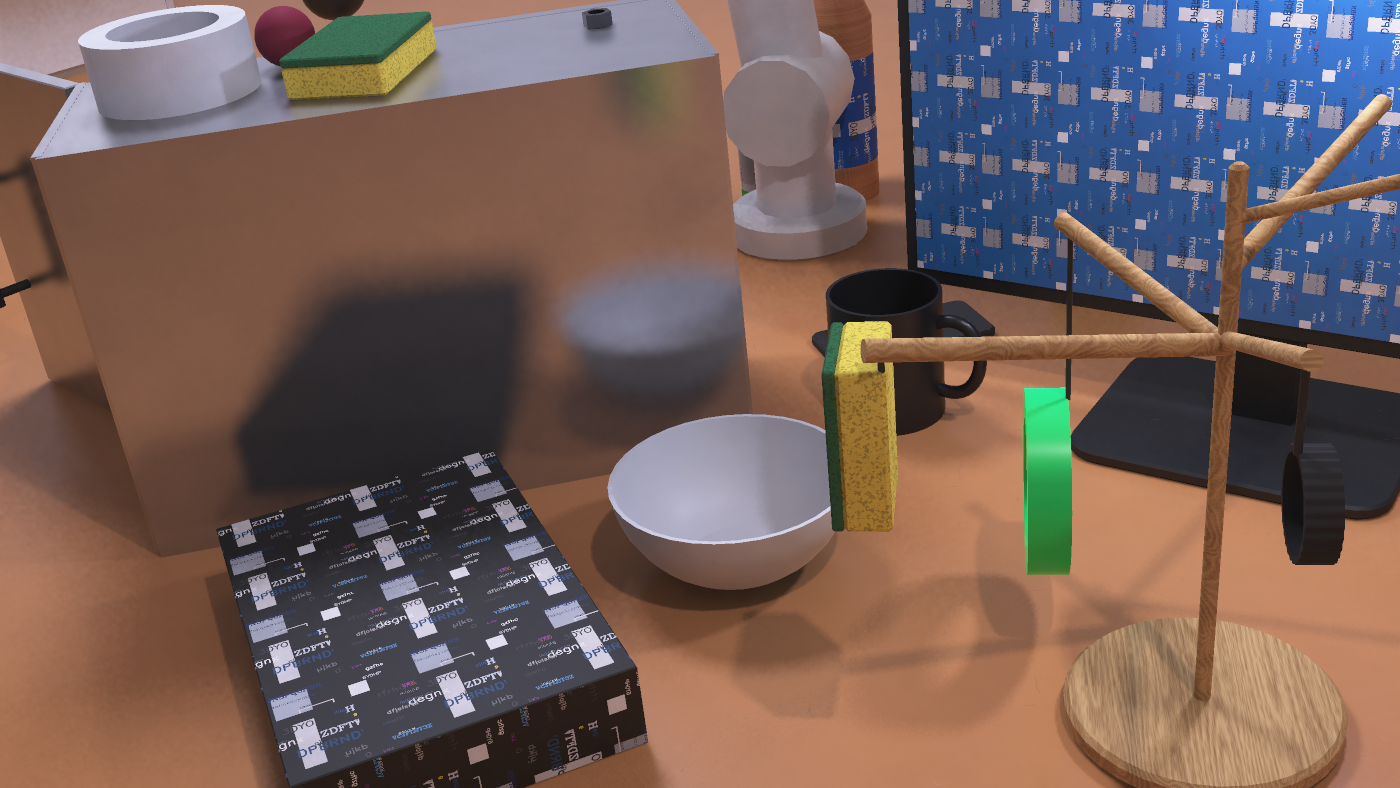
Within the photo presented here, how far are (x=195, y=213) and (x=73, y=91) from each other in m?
0.190

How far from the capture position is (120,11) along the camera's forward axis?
95.27 inches

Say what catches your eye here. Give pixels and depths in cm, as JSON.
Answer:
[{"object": "bowl", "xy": [727, 499], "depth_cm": 106.8}]

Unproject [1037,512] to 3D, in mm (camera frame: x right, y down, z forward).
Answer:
(188, 66, 848)

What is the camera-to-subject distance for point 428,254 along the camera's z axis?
3.404ft

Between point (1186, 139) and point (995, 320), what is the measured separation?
0.310 m

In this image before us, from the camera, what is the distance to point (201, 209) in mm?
994

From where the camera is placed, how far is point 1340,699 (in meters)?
0.826

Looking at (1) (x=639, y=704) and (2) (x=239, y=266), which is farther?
(2) (x=239, y=266)

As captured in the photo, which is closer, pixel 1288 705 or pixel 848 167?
pixel 1288 705

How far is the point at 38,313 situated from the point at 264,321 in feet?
1.361

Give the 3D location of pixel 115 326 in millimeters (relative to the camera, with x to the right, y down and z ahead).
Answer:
(-391, -45, 1018)

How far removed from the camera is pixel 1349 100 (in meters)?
0.956

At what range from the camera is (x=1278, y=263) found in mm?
1028

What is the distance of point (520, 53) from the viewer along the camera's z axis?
1070 mm

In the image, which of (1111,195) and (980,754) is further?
(1111,195)

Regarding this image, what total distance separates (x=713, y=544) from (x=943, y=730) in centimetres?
17.7

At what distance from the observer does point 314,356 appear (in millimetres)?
1055
